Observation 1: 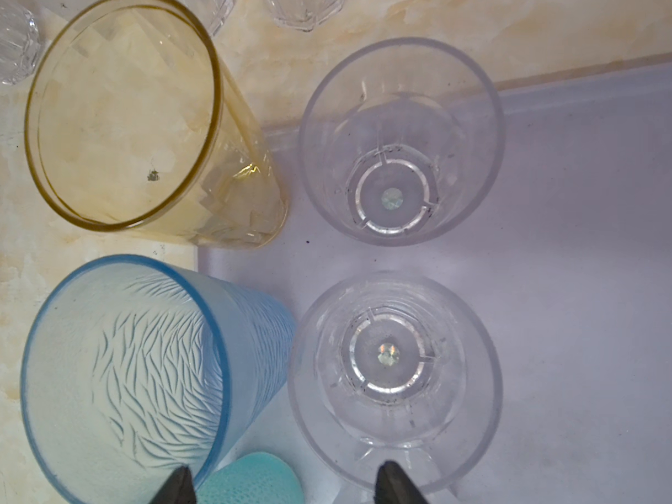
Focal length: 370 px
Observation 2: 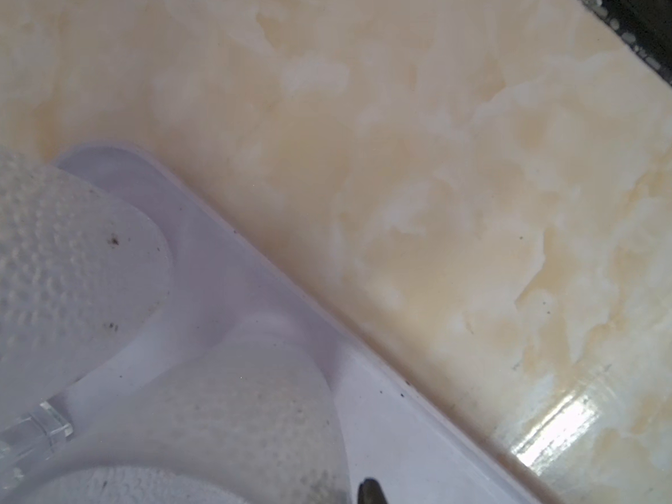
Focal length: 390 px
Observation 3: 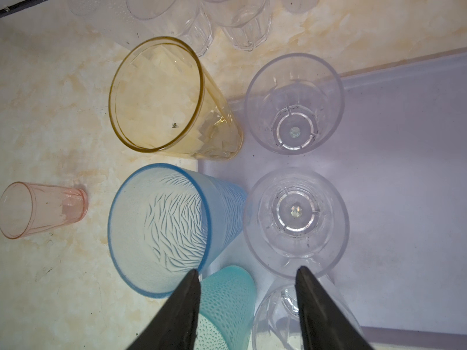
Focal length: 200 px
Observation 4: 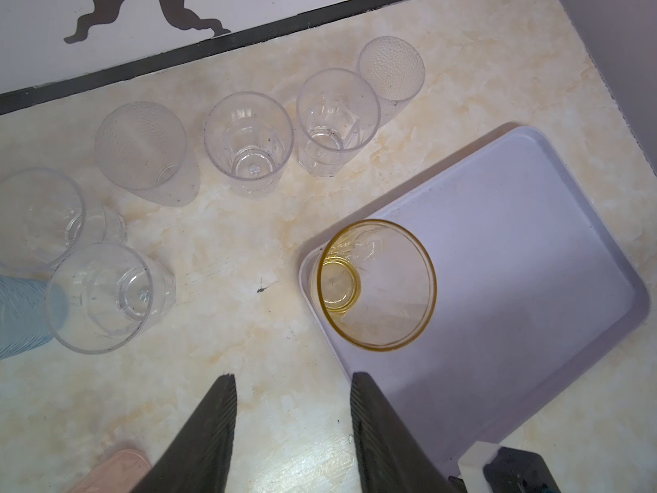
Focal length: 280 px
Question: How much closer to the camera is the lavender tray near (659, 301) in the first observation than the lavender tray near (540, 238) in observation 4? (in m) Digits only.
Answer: 0.156

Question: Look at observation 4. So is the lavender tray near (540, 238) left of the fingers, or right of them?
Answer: right

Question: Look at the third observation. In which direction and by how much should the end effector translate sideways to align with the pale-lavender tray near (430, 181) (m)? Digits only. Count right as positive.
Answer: 0.197

